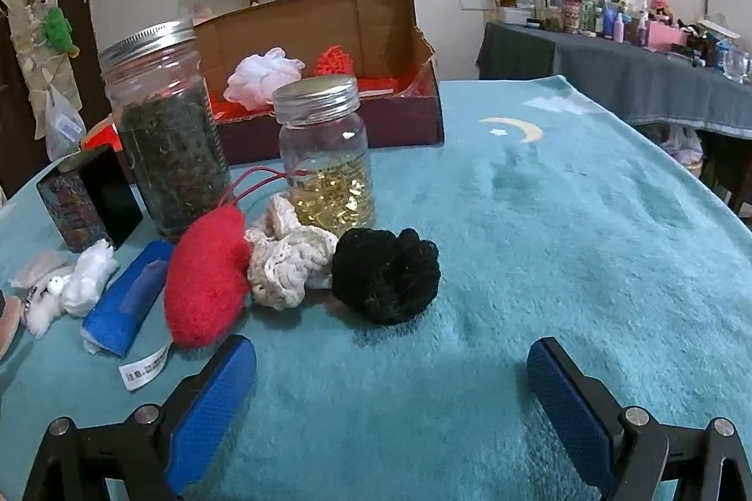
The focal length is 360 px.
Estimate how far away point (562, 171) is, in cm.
22.3
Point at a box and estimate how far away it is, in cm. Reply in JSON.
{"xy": [371, 22], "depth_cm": 41.6}
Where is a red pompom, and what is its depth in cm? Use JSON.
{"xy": [205, 293], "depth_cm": 12.0}
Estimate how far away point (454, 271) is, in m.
0.156
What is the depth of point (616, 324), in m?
0.119
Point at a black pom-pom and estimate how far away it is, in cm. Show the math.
Location: (387, 278)
Edge pixels: (332, 276), (439, 276)
Size in pixels = 439 - 332 = 107 px
Real size ≈ 3.8 cm
Distance = focal length · real size / size in pixels = 360 · 3.8 / 107 = 12.8 cm
